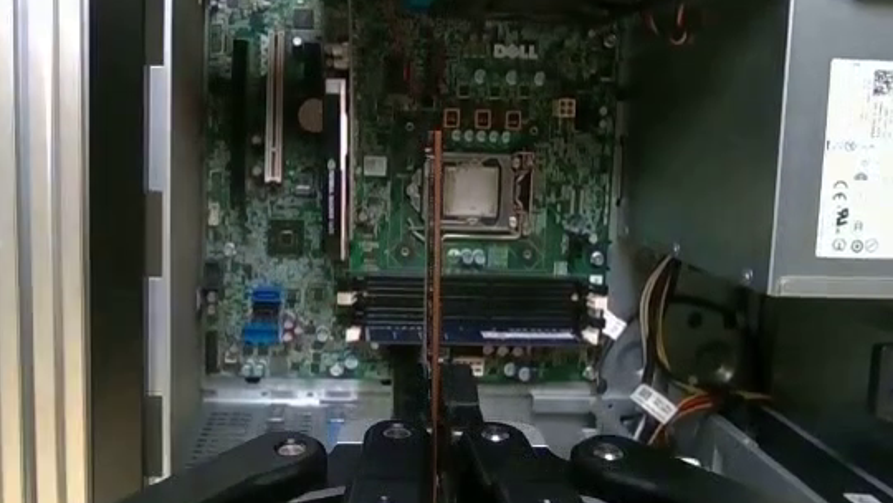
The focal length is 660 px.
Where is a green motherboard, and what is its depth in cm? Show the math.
Location: (518, 96)
Endpoints: (207, 174), (610, 184)
Apparent span = √((610 - 207)² + (184 - 174)²) = 403 px
Physical span ≈ 24.3 cm
Distance = focal length × physical span / apparent span = 660 × 24.3 / 403 = 39.8 cm
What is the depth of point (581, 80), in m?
0.392
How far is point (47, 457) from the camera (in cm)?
41.0
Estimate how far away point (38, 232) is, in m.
0.398
